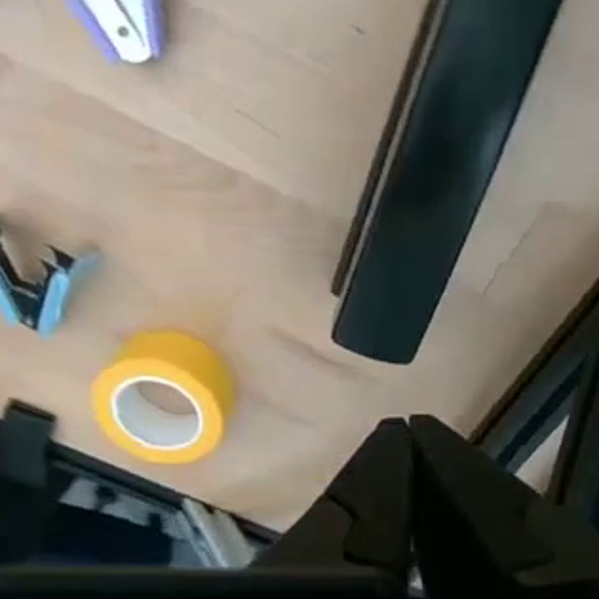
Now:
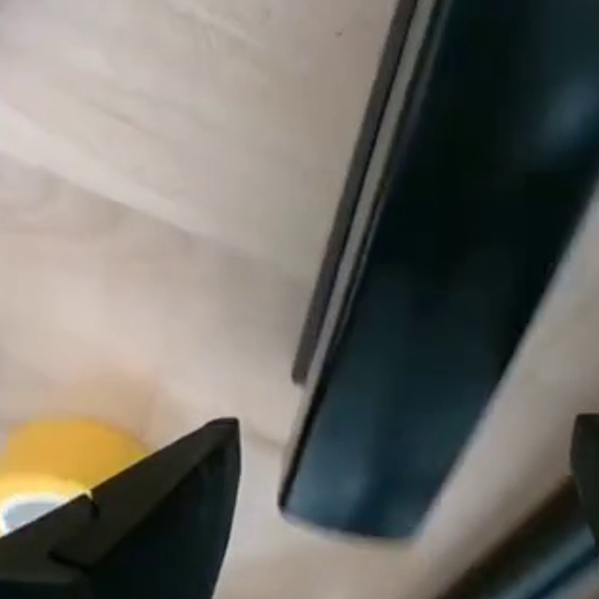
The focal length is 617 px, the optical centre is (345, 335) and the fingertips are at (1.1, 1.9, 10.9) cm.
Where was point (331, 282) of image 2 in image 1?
[365, 212]
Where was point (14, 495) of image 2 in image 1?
[133, 376]
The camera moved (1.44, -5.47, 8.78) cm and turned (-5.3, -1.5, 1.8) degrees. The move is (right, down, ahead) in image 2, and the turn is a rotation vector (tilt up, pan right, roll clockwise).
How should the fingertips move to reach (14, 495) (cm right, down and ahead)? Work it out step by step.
In image 1: (133, 376)
Lens distortion: small
Without the rotation = (133, 376) rotated by (5.3, 1.5, -1.8) degrees = (152, 325)
Parallax in y = 325 - 495 = -170 px
Pixels from centre = 325 - 335 = -10 px
Depth = (focal length · move down - pixels from centre · move ahead) / parallax = (617 · (-5.47) - (-10) · 8.78) / (-170) = (-3374.99 - (-87.8)) / (-170) = -3287.19 / (-170) = 19.3 cm
Right of the camera = (x - centre x) · depth / focal length = (14 - 345) · 19.3 / 617 = -10.4 cm
Down from the camera = (y - centre y) · depth / focal length = (495 - 335) · 19.3 / 617 = 5.0 cm
From the fingertips = (right, down, depth) - fingertips = (-10.4, 5.0, 19.3) - (1.1, 1.9, 10.9) = (-11.5, 3.1, 8.4) cm
Would the fingertips close on that exact spot? no
